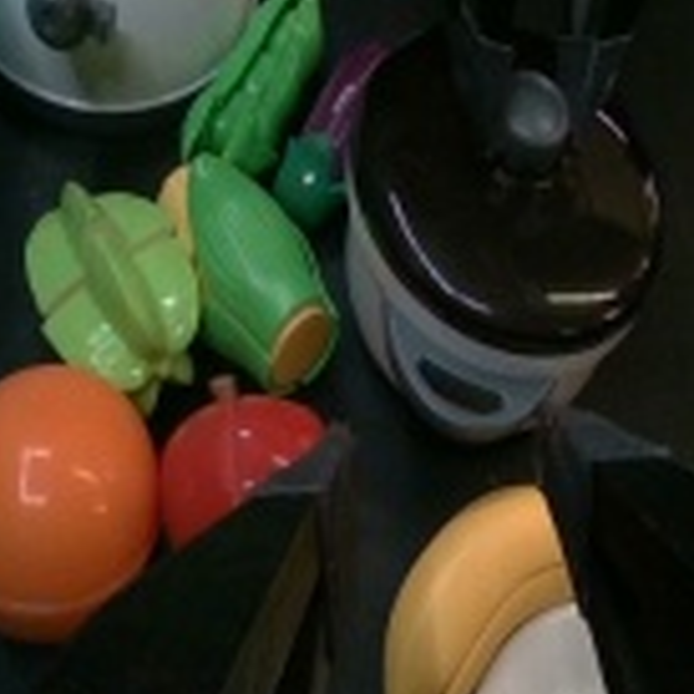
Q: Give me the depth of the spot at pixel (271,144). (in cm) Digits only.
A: 30.9
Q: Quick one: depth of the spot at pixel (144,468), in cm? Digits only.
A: 22.6
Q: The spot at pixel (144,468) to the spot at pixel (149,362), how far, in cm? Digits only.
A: 3.1
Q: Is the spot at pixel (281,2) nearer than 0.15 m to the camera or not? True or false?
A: false
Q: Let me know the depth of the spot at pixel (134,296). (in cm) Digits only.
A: 24.5
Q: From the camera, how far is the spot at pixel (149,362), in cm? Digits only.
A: 24.8
